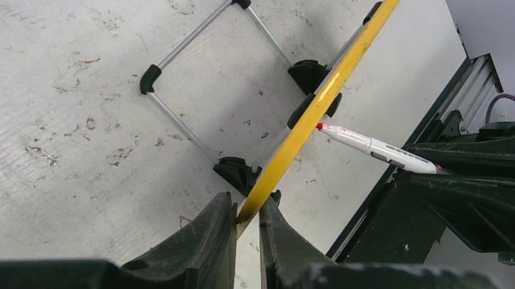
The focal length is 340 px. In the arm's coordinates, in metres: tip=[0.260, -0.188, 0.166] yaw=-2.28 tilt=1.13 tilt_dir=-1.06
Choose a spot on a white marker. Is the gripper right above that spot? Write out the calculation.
White marker: pixel (385, 152)
Going straight down, the gripper lands at: (138, 203)
Gap right in the image ≈ 0.081 m
Gap up in the image ≈ 0.029 m
Image right, in the arm's axes = (cos(yaw), sin(yaw)) = (cos(-2.28), sin(-2.28)) = (-0.651, -0.759)
Image up, in the arm's axes = (-sin(yaw), cos(yaw)) = (0.759, -0.651)
Move = gap right × image right + gap up × image up = 0.081 × (-0.651, -0.759) + 0.029 × (0.759, -0.651) = (-0.031, -0.080) m
Goal = tip + move = (0.260, -0.188) + (-0.031, -0.080) = (0.229, -0.268) m
Distance to move = √((-0.031)² + (-0.080)²) = 0.086 m
Lined up (within 0.02 m)? 0.086 ≥ 0.02, so no
